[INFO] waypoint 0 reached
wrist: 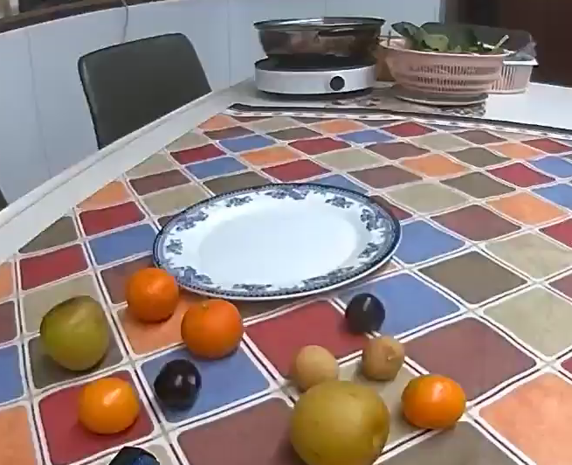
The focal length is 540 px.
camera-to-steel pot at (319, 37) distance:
94.0 cm
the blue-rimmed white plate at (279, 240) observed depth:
48.3 cm
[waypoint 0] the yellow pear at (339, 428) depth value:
23.1 cm
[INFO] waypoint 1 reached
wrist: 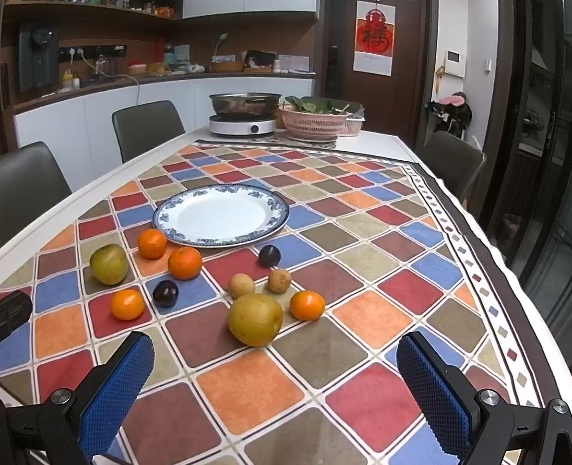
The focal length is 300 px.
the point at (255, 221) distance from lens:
45.3 cm
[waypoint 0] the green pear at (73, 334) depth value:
32.4 cm
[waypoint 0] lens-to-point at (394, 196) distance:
56.5 cm
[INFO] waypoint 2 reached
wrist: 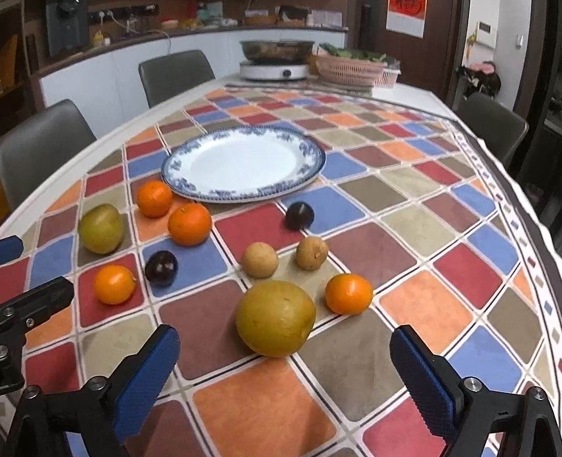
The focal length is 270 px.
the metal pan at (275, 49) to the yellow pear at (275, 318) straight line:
83.8 cm
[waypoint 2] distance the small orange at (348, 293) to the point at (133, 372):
14.1 cm
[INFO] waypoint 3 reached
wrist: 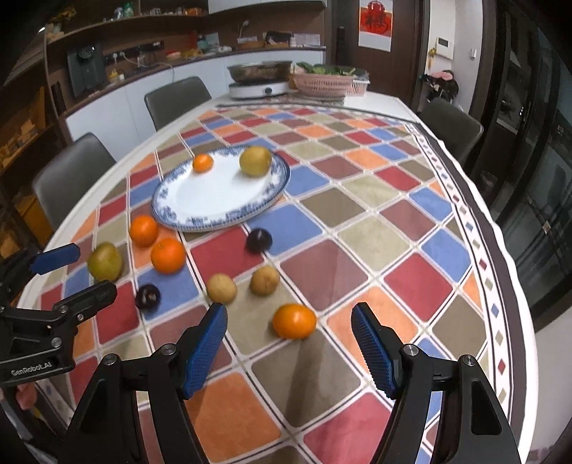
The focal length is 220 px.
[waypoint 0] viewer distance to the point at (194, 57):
127.2 cm
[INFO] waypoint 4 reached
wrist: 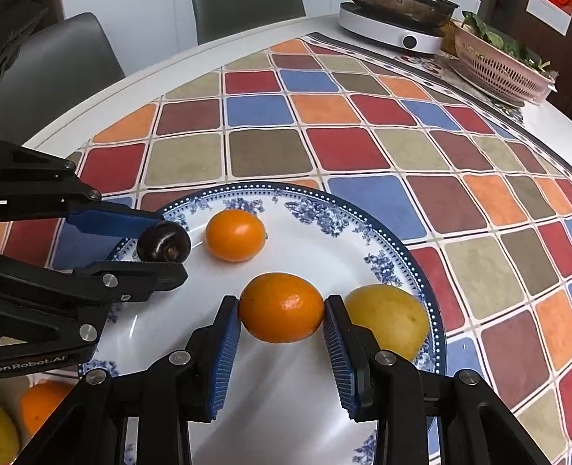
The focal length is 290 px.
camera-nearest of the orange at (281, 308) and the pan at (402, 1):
the orange
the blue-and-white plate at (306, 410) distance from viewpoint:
13.2 cm
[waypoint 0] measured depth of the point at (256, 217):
52.7 cm
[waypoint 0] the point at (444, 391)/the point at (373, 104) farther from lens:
the point at (373, 104)
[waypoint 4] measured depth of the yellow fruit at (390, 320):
12.1 cm
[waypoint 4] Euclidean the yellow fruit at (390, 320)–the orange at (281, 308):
5.2 cm
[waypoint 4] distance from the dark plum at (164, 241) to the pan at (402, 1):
57.4 cm
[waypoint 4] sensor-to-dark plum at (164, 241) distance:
13.8 cm
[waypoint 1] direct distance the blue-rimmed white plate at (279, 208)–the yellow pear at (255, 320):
26.7 cm
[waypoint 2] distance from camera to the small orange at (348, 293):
17.5 cm
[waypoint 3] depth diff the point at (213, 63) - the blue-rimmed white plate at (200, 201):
97.2 cm
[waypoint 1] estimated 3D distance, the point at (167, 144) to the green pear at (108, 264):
72.1 cm
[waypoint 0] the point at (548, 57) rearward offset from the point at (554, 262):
181.7 cm
